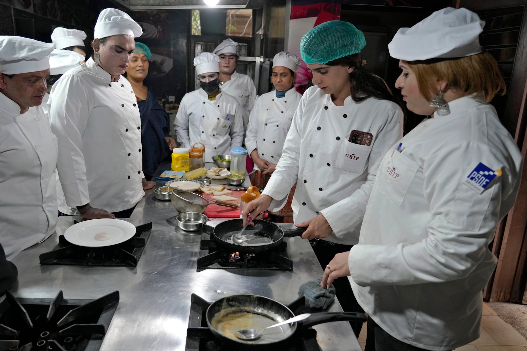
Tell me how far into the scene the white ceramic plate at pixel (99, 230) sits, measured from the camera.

6 feet

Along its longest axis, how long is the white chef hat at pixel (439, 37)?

1 foot

